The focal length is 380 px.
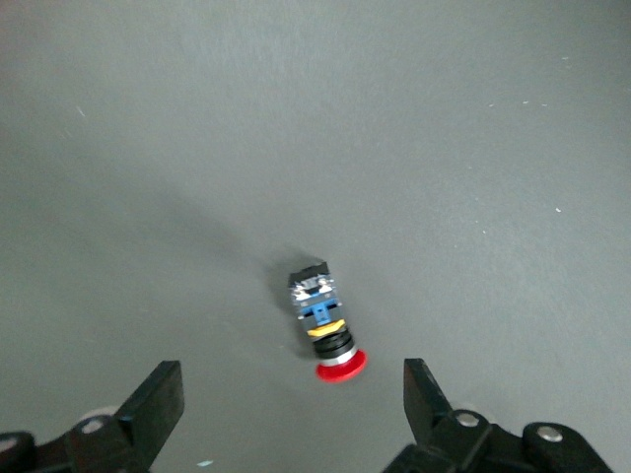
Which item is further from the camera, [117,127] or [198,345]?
[198,345]

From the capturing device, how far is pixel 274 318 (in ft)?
0.961

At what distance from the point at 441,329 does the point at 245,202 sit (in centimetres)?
18.0

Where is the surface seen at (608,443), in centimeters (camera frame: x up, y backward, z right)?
(-17.5, -32.7, 25.0)

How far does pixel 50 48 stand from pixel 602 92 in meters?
0.389

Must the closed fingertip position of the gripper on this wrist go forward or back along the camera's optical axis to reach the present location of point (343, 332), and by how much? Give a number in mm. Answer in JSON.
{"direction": "forward", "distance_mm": 110}

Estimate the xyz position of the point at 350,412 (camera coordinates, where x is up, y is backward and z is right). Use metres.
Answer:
(-0.139, -0.309, 0.026)

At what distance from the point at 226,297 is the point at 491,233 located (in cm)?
20.7

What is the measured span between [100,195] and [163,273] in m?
0.071

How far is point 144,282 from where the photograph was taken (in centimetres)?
28.3

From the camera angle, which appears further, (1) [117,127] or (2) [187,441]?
(2) [187,441]

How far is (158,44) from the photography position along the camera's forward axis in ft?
0.842

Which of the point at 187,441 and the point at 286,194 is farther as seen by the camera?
the point at 187,441

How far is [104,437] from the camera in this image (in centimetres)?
10.1

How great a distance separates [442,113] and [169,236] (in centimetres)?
21.7

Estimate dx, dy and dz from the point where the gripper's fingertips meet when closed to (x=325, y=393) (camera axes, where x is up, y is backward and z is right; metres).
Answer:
(-0.060, -0.141, 0.016)

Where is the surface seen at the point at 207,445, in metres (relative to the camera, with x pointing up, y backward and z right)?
(-0.166, -0.307, -0.090)

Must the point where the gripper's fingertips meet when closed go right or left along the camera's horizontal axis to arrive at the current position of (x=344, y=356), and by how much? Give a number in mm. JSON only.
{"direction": "right", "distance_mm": 29}

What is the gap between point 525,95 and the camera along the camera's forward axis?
275 mm

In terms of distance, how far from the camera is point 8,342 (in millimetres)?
286

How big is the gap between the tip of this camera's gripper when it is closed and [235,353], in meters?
0.144

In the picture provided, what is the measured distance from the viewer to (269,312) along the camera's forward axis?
0.292m

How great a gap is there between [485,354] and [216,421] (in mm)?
223

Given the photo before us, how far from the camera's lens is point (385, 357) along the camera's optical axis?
0.303 m

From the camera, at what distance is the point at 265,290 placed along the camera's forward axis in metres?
0.289
